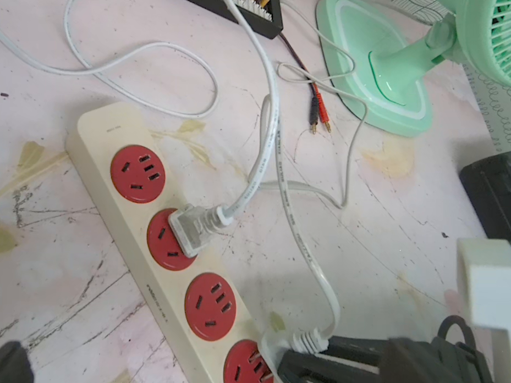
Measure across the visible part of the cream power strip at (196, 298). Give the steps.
Real size ≈ 5.0 cm
Endpoints: (157, 320), (229, 281)
Size in pixels = √((229 - 157)² + (320 - 281)²) = 82 px
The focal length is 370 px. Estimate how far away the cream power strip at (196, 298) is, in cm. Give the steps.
Depth = focal length × real size / size in pixels = 370 × 5.0 / 82 = 22.6 cm
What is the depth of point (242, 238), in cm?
30.1
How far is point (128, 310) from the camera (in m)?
0.233
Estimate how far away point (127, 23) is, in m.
0.321
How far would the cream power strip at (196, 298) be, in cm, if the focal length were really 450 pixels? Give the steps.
Depth = focal length × real size / size in pixels = 450 × 5.0 / 82 = 27.4 cm
